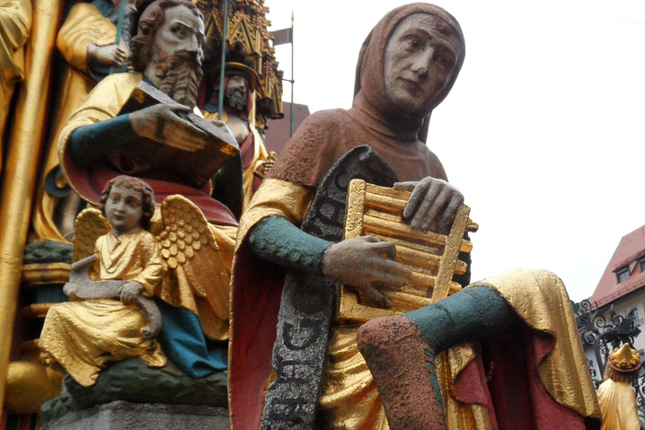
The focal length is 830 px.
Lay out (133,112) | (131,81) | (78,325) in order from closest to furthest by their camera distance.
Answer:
1. (78,325)
2. (133,112)
3. (131,81)

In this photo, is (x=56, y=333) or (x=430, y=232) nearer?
(x=430, y=232)

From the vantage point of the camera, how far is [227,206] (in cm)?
478

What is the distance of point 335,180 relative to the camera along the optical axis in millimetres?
2395

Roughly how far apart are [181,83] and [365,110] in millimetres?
2391

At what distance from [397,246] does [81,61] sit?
3.79 m

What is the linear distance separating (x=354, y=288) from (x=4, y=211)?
328 cm

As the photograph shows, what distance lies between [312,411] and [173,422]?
4.25ft

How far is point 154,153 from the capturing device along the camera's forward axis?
13.9 ft

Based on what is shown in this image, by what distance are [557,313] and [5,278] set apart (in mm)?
3427

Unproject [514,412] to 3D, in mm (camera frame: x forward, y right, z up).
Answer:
(2182, 505, -521)

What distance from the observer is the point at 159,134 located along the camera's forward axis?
413cm

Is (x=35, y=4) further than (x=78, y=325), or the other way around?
(x=35, y=4)

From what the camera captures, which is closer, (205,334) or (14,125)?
(205,334)

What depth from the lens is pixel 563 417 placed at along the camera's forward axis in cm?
203

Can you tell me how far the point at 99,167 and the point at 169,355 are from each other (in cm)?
148

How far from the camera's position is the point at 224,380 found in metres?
3.39

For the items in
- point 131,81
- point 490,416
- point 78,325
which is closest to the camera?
point 490,416

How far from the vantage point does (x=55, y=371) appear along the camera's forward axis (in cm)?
373

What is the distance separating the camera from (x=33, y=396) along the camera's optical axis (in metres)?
4.41

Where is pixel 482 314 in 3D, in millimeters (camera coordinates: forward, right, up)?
(2043, 396, -246)

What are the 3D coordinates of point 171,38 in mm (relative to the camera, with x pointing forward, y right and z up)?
(4883, -892, 1043)

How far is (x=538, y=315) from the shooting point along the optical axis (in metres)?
2.05
